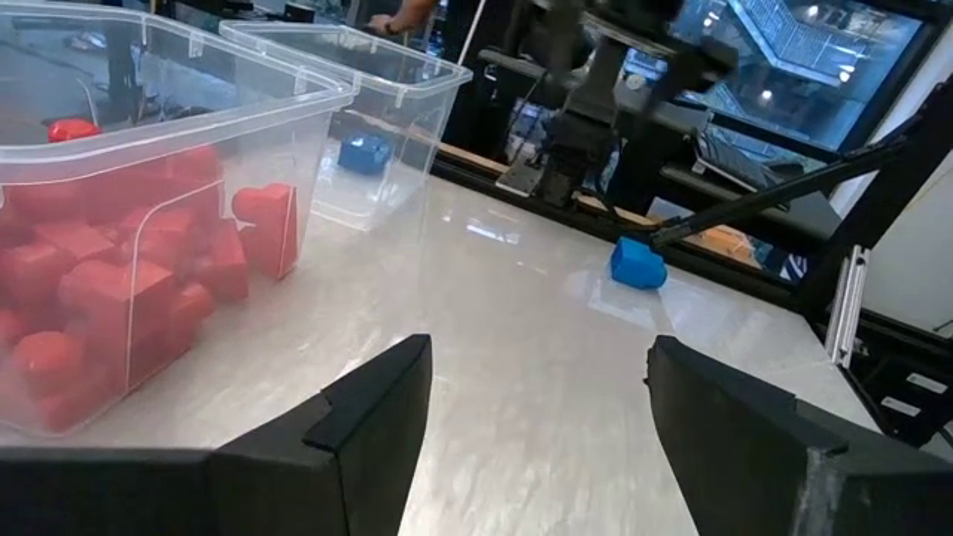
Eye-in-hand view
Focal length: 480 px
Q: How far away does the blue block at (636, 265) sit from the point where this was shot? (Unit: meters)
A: 0.536 m, roughly.
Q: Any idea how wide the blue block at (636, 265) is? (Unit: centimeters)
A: 6.2 cm or so.
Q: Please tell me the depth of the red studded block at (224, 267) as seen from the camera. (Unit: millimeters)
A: Depth: 299 mm.
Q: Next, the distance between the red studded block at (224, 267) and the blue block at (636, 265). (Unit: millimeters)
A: I get 409 mm.
